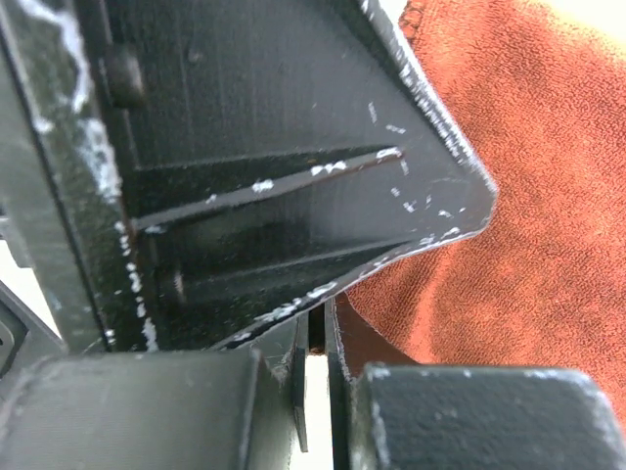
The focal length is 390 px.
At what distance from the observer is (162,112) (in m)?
0.053

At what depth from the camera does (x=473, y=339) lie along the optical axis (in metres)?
0.162

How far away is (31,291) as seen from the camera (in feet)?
0.824

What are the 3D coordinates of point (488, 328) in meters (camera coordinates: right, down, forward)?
(0.070, 0.037, 0.160)

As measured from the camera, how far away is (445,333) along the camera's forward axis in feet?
0.536

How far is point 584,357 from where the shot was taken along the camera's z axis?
0.156 m

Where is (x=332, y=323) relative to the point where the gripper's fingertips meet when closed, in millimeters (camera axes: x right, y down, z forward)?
(4, 3, -53)

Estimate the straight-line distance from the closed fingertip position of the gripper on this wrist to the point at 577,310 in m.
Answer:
0.105

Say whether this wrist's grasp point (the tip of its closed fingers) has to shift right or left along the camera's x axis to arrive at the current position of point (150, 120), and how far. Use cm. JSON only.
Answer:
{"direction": "left", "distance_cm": 2.2}

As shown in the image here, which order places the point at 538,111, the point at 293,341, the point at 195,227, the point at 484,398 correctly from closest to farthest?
1. the point at 484,398
2. the point at 195,227
3. the point at 293,341
4. the point at 538,111

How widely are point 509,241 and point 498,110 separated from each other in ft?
0.167

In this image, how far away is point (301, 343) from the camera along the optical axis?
8.5 centimetres

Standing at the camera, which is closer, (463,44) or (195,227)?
(195,227)

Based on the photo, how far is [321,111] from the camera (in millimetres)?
62

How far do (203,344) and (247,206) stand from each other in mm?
26

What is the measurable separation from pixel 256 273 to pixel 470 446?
0.050 meters

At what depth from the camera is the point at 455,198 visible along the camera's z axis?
8.3 cm

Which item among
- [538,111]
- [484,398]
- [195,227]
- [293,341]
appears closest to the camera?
[484,398]

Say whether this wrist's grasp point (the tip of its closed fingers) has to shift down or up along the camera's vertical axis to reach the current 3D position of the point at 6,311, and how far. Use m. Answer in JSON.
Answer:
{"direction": "down", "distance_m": 0.030}

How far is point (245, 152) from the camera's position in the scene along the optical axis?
61 millimetres

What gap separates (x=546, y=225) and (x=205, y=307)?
0.444 feet

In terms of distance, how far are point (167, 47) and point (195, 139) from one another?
0.013 meters

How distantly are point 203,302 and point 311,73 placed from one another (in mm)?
43

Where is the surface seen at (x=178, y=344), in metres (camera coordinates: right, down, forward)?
(-0.025, 0.018, 0.067)

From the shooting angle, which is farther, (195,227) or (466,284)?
(466,284)

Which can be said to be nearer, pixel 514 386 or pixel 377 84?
pixel 514 386

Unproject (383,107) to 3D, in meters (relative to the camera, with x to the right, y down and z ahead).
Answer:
(0.011, -0.023, 0.066)
